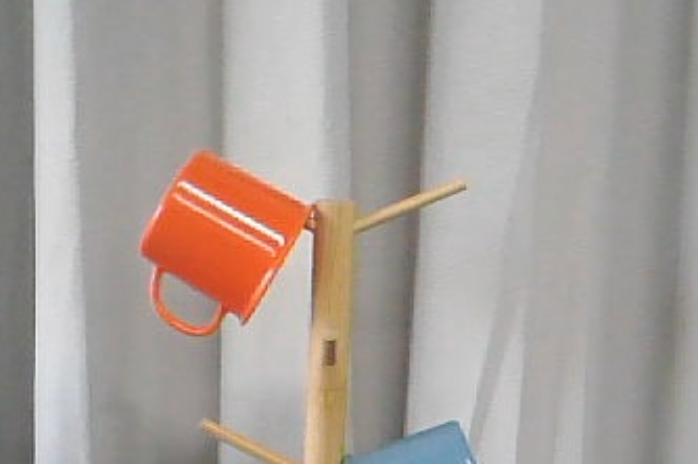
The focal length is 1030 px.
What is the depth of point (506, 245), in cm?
66.0
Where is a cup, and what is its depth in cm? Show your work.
Location: (222, 235)
Opposite edges: (154, 218), (270, 280)
Apparent span = sqrt((270 - 154)^2 + (280 - 218)^2) = 132 px
Physical span: about 6.5 cm
Depth = focal length * physical span / apparent span = 1030 * 6.5 / 132 = 50.7 cm
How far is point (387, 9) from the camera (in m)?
0.665
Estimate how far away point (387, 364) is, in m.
0.723
